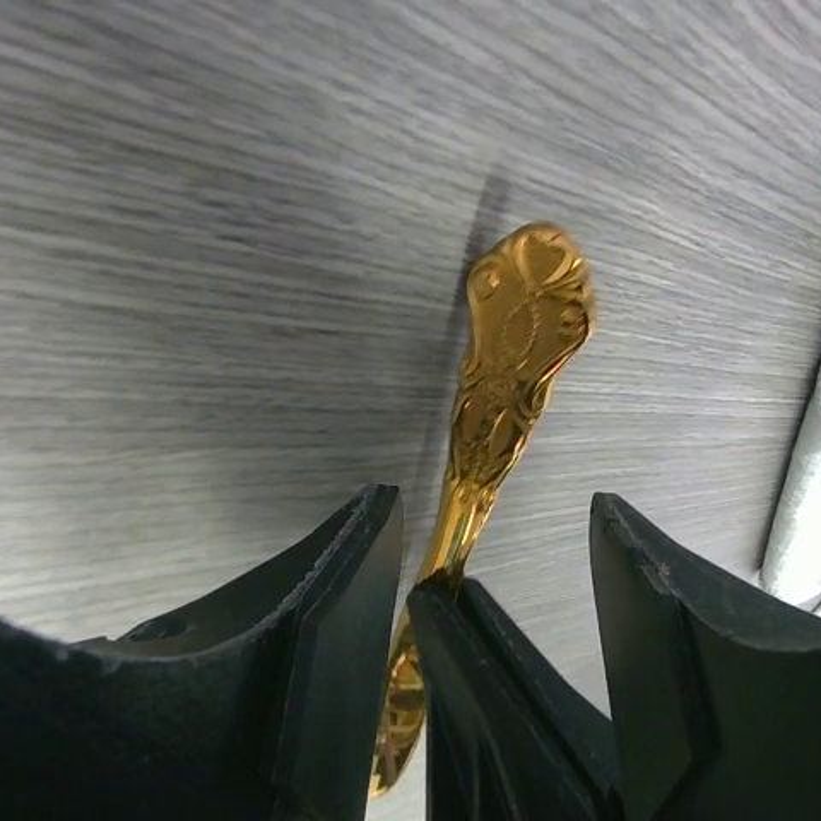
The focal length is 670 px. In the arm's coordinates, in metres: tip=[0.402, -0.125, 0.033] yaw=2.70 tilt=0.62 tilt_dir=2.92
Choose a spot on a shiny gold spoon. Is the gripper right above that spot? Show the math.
Shiny gold spoon: pixel (531, 295)
Going straight down, the gripper lands at: (484, 486)
Gap right in the picture ≈ 0.014 m
Gap up in the picture ≈ 0.043 m
Picture right, in the arm's axes = (cos(yaw), sin(yaw)) = (cos(2.70), sin(2.70)) = (-0.904, 0.427)
Picture up, in the arm's axes = (-sin(yaw), cos(yaw)) = (-0.427, -0.904)
Move = gap right × picture right + gap up × picture up = 0.014 × (-0.904, 0.427) + 0.043 × (-0.427, -0.904) = (-0.031, -0.033) m
Goal = tip + move = (0.402, -0.125) + (-0.031, -0.033) = (0.371, -0.158) m
Length of the move = √((-0.031)² + (-0.033)²) = 0.045 m
Lined up (within 0.02 m)? 0.045 ≥ 0.02, so no
